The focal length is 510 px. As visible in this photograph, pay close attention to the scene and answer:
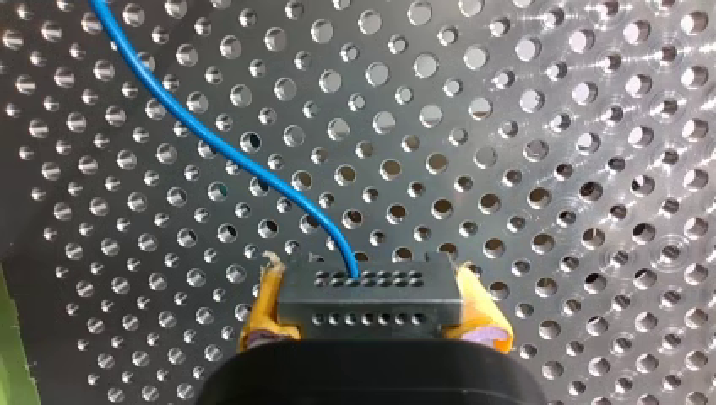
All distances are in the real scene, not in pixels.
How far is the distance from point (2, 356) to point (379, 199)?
0.222 metres

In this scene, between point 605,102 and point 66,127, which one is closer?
point 605,102

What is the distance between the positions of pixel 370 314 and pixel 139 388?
19.9 centimetres

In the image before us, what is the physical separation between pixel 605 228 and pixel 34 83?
0.261m

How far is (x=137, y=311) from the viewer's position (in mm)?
254

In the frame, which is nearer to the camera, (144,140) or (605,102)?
(605,102)

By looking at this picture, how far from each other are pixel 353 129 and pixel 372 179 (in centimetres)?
2.3

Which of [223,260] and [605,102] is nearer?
[605,102]

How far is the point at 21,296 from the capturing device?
261mm

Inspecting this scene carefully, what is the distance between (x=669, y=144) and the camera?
20.2cm

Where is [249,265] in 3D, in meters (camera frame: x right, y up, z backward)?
(-0.052, -0.023, -0.240)

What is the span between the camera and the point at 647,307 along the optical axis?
0.720ft

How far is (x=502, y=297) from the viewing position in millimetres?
229

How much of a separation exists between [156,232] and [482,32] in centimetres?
17.0

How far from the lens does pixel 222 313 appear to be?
248 mm

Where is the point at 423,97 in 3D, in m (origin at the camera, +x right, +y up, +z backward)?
(0.026, 0.050, -0.210)

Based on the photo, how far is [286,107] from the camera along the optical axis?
0.219 metres

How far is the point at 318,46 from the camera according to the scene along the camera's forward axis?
21.1cm

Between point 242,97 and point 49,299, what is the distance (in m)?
0.147

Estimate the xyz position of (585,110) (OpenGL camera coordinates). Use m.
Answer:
(0.090, 0.042, -0.204)

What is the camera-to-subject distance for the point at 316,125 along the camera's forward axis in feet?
0.719
